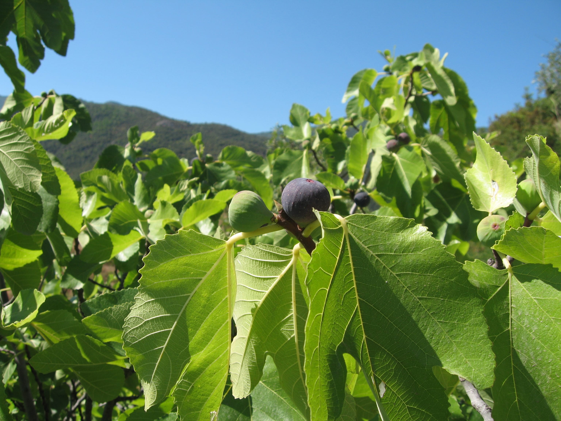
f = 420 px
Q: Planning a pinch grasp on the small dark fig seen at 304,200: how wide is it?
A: Approximately 1.5 inches.
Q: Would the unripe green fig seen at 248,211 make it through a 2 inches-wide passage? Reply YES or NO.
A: YES.
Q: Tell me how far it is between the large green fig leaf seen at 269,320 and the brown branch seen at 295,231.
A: Approximately 2.9 inches.
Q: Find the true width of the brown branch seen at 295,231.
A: I'd estimate 0.3 inches.
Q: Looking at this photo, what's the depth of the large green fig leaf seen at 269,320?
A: Roughly 13.0 inches from the viewpoint.
